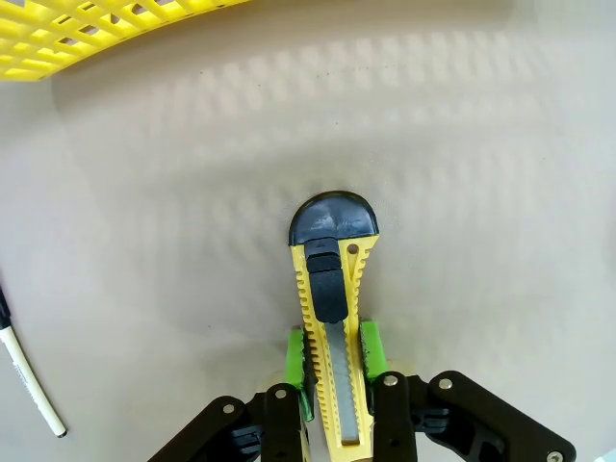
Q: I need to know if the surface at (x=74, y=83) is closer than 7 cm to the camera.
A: Nope
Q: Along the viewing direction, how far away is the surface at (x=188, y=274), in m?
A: 0.164 m
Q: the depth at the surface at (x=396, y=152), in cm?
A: 15.2 cm
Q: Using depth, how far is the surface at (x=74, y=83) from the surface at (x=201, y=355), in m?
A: 0.166 m
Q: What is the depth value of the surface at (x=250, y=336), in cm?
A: 17.0 cm
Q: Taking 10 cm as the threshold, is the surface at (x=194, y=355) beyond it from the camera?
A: Yep
